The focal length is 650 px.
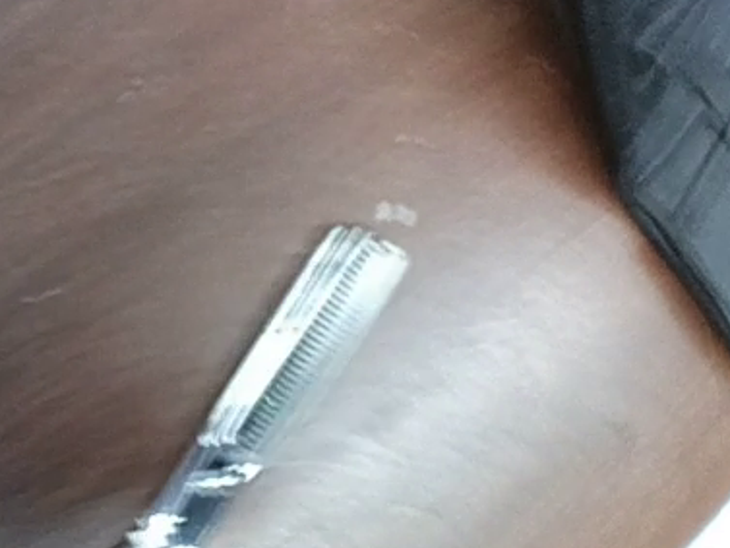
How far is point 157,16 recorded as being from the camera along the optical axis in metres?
0.148

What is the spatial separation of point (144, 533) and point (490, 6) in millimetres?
171

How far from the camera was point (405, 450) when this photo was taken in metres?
0.166

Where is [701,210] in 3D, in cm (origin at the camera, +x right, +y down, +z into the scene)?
(11.0, -2.2, 19.3)

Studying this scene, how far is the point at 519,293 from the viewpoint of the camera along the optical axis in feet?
0.582

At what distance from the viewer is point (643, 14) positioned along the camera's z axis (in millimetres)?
163

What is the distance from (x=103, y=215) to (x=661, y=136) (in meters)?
0.160

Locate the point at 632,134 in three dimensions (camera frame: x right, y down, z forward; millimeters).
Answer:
(78, -41, 177)

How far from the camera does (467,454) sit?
17.2cm

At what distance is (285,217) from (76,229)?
0.050m

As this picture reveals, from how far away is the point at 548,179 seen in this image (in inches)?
7.14

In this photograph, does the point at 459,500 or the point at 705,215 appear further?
the point at 705,215

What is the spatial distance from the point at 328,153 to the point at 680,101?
0.116 m

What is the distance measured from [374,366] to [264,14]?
0.309 feet

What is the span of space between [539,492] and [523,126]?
0.345 ft

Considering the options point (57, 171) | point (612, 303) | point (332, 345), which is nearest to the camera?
point (57, 171)

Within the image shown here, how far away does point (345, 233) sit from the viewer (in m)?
0.162

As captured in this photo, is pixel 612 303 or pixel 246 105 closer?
pixel 246 105

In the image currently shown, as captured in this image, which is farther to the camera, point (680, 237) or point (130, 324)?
point (680, 237)

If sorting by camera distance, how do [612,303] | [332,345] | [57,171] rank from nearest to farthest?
1. [57,171]
2. [332,345]
3. [612,303]

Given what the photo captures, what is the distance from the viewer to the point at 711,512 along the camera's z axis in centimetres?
20.5

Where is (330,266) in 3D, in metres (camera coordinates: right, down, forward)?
(-0.009, -0.002, 0.160)

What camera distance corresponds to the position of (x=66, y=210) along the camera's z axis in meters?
0.140
